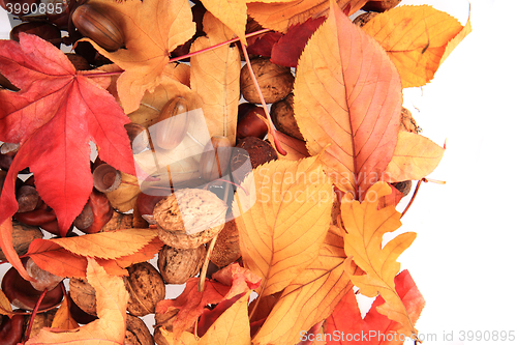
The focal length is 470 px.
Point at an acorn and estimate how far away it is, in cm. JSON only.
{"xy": [172, 124], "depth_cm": 27.0}
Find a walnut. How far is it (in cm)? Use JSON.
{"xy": [189, 218], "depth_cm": 26.0}
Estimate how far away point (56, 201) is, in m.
0.24
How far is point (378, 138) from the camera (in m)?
0.24
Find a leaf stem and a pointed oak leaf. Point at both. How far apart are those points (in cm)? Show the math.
Leaf stem: pixel (186, 56), depth ≈ 25.8 cm
Pointed oak leaf: pixel (376, 254), depth ≈ 24.3 cm
Offset across the image ≈ 14.7 cm
Depth offset = 25.8 − 24.3 = 1.5 cm
Straight-line distance = √(offset across the image² + depth offset²) = √(14.7² + 1.5²) = 14.8 cm
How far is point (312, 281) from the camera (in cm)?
25.8
